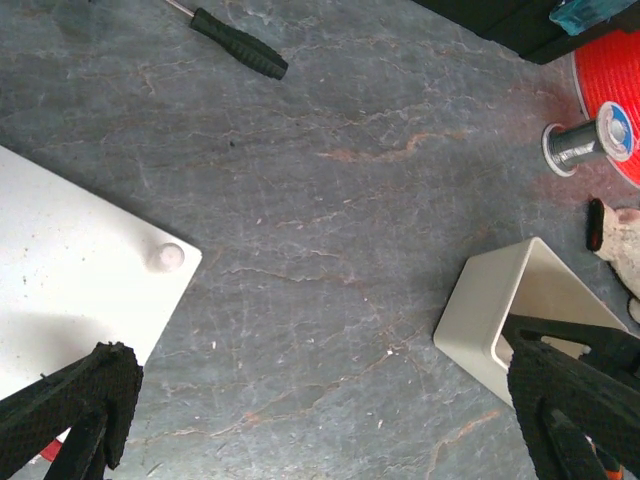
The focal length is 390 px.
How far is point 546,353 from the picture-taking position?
84mm

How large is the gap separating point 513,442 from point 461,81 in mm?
361

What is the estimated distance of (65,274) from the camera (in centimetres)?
21.8

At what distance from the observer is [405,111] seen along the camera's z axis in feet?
1.201

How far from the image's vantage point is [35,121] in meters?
0.234

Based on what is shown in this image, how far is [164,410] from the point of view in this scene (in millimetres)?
240

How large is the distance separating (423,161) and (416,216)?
2.18 inches

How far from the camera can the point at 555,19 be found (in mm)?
378

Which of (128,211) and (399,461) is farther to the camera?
(399,461)

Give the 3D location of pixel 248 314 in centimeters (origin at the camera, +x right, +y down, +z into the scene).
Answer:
(-5.4, 4.9, 27.2)

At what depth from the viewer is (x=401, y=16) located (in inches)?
15.10

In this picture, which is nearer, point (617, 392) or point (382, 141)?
point (617, 392)

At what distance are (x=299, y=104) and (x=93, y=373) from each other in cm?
27.7

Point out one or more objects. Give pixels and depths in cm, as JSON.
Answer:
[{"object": "white plate", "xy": [60, 260], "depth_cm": 21.8}, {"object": "table", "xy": [330, 200], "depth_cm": 31.5}]

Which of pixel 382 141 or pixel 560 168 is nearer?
pixel 382 141

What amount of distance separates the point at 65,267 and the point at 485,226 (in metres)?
0.352

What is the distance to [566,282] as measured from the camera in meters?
0.359

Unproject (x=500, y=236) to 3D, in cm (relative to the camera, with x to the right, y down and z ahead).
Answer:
(17.8, -0.8, 39.6)
